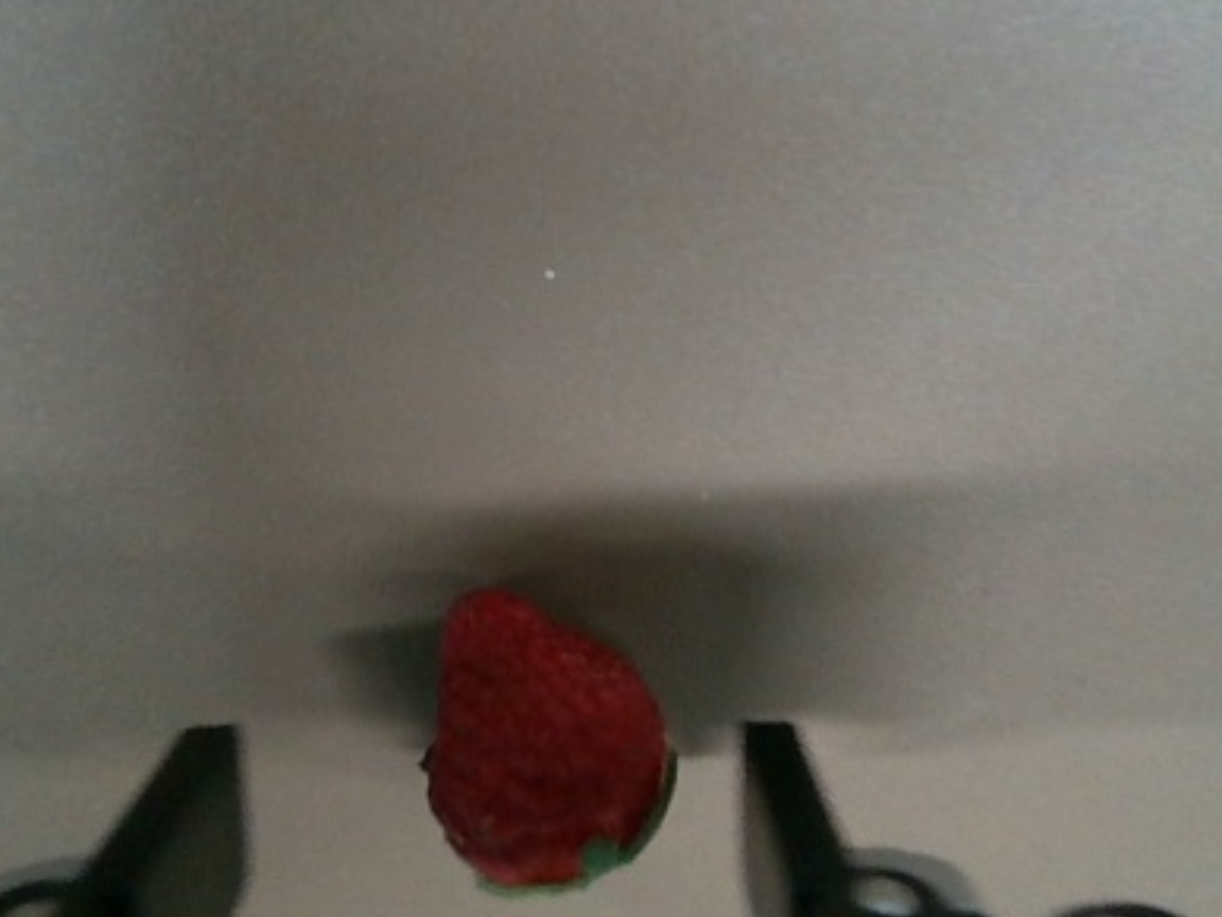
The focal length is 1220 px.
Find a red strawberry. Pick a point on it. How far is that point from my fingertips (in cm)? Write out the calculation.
Where the fingertips would meet: pixel (491, 773), depth ≈ 16.4 cm
Red strawberry: pixel (552, 764), depth ≈ 14.3 cm
Ahead = object depth - fingertip depth = 14.3 - 16.4 = -2.1 cm
Right of the fingertips ≈ 0.9 cm
Down from the fingertips ≈ -0.9 cm
Total distance = sqrt(ahead^2 + right^2 + down^2) = sqrt((-2.1)^2 + 0.9^2 + (-0.9)^2) = 2.5 cm
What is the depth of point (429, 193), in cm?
13.7
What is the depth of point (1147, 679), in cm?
16.4
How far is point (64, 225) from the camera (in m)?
0.14
